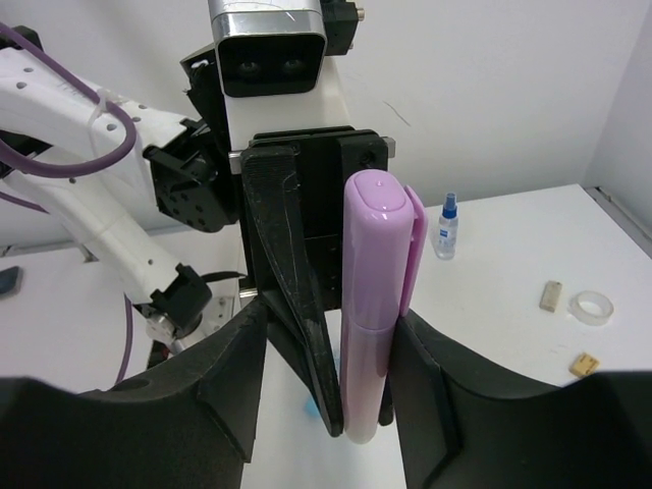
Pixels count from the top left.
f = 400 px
Question: does the tool need to go right to center on the lilac highlighter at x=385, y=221
True or false?
Answer: true

